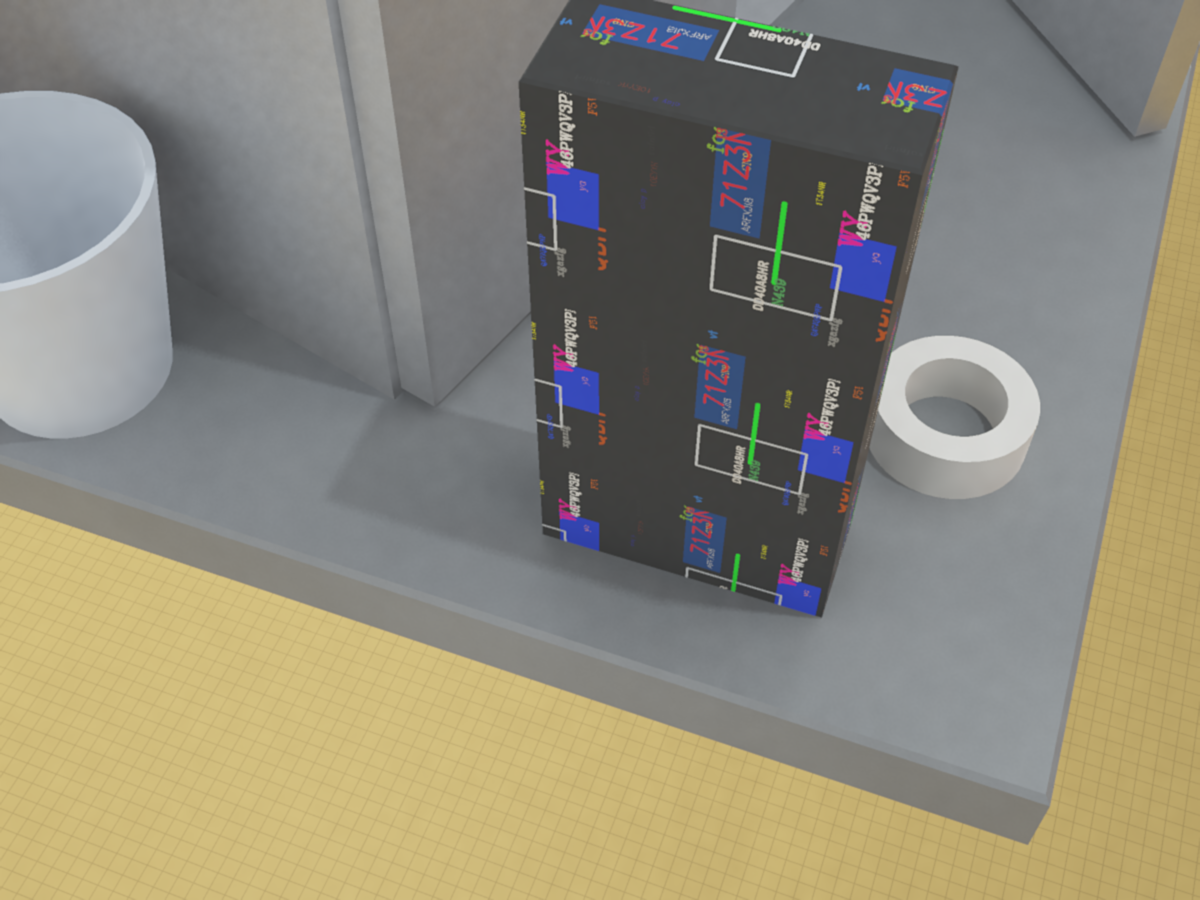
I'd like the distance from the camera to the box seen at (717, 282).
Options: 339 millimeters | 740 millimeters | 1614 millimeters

339 millimeters

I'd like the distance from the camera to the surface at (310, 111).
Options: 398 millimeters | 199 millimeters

398 millimeters

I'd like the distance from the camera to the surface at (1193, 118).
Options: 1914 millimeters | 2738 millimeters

1914 millimeters

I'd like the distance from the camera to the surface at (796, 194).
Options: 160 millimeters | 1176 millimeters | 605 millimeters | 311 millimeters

311 millimeters

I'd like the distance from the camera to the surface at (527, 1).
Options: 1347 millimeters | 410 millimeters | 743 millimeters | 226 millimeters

410 millimeters

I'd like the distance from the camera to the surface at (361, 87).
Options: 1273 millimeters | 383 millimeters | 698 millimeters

383 millimeters

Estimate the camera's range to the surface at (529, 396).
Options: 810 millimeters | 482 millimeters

482 millimeters

